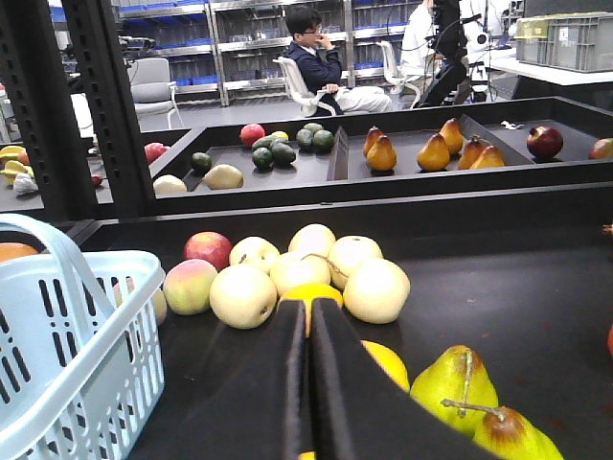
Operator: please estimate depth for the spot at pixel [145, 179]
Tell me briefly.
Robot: Close to 0.88 m.
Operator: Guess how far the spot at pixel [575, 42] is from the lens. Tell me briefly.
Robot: It's 1.99 m away.
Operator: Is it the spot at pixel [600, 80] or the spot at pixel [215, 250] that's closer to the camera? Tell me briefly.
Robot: The spot at pixel [215, 250], I think.
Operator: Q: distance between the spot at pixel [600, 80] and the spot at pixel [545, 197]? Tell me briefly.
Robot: It's about 1.35 m.
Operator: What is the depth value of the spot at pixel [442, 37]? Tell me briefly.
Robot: Somewhere near 2.24 m.
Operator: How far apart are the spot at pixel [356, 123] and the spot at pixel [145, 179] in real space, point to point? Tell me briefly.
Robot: Best guess: 0.85 m.
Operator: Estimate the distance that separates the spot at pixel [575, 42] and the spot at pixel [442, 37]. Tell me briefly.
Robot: They're about 0.56 m apart.
